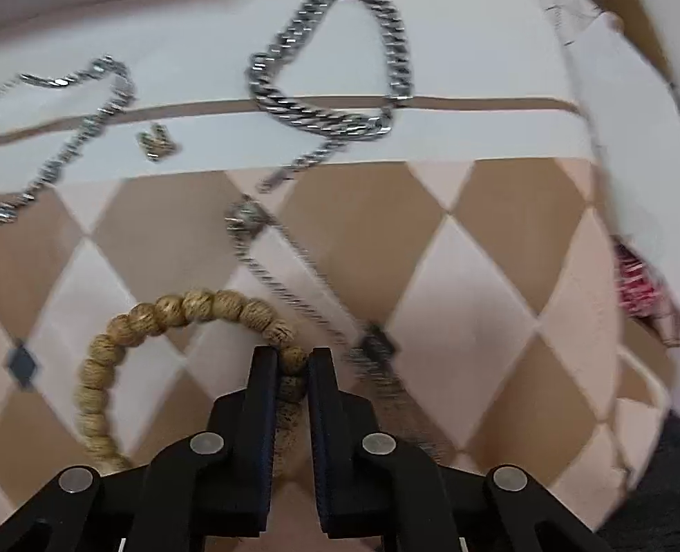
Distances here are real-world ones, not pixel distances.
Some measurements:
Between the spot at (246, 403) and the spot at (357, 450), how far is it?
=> about 0.029 meters
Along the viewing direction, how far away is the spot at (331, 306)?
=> about 0.133 meters
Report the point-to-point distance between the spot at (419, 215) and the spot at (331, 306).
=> about 0.042 meters
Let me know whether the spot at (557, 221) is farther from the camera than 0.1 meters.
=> yes
